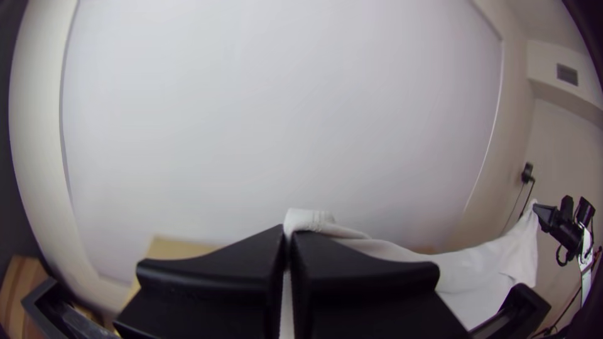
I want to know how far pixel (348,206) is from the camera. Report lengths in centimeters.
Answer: 70.5 centimeters
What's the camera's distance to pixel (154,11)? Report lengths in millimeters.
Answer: 357 millimeters
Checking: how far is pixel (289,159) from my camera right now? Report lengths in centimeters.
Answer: 59.6 centimeters
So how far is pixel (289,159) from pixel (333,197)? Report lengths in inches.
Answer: 7.8 inches
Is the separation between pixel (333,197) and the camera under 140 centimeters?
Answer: yes
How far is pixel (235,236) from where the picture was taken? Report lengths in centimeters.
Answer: 66.9 centimeters
